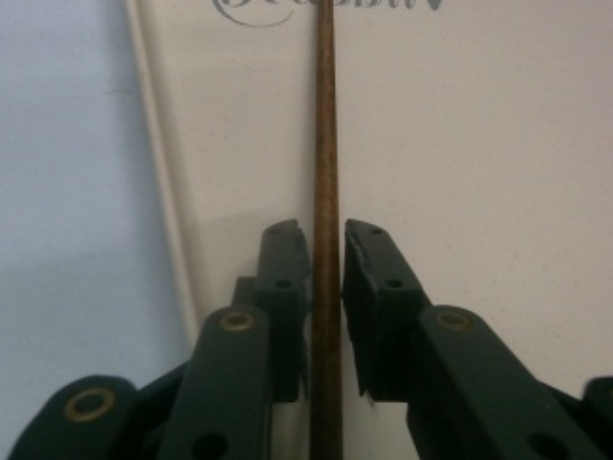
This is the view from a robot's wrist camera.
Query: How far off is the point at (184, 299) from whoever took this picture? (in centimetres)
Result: Close to 10.6 cm.
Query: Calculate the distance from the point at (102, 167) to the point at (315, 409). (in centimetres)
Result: I get 8.3 cm.
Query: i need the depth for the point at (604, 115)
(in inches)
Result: The depth is 7.3 in.
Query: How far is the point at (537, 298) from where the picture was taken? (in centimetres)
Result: Depth: 14.1 cm.
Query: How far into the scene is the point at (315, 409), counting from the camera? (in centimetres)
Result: Its depth is about 8.0 cm.
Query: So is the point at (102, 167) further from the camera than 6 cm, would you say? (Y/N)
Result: Y
